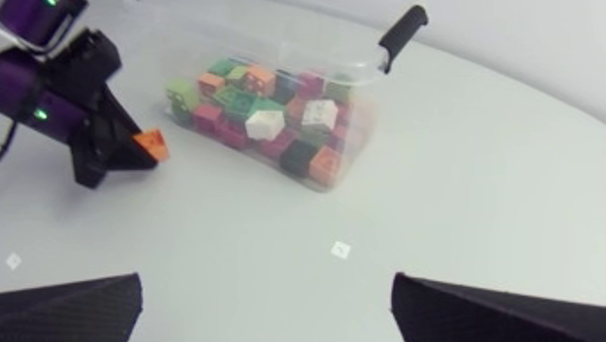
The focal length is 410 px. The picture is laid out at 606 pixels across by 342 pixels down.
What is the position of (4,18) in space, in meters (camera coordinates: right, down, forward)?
(-0.228, -0.121, 0.236)

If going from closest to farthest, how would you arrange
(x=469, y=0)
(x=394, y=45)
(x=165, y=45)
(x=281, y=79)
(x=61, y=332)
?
1. (x=61, y=332)
2. (x=394, y=45)
3. (x=281, y=79)
4. (x=165, y=45)
5. (x=469, y=0)

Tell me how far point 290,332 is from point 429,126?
32.9 centimetres

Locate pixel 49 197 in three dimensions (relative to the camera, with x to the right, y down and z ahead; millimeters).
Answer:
(-295, 30, 409)

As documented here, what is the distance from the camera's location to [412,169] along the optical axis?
1.532ft

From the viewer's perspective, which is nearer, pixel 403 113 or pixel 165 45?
pixel 165 45

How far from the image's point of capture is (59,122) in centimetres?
30.7

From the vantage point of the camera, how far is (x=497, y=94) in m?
0.591

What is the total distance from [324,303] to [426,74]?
41.4 centimetres

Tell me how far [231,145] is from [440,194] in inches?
9.75

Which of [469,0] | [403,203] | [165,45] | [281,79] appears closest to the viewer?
[281,79]

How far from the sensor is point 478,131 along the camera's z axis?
52.2 centimetres

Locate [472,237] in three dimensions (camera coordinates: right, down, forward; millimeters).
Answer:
(182, 69, 404)

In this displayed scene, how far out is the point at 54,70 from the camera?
0.290 m

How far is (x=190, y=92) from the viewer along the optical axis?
43.6cm

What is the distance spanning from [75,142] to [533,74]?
2.282ft

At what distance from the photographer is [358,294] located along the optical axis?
1.169 feet

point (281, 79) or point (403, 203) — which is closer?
point (281, 79)

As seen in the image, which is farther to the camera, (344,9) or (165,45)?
(344,9)

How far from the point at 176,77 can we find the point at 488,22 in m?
0.514

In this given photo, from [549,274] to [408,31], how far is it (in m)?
0.293

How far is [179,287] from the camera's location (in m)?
0.350

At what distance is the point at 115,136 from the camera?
1.122 ft
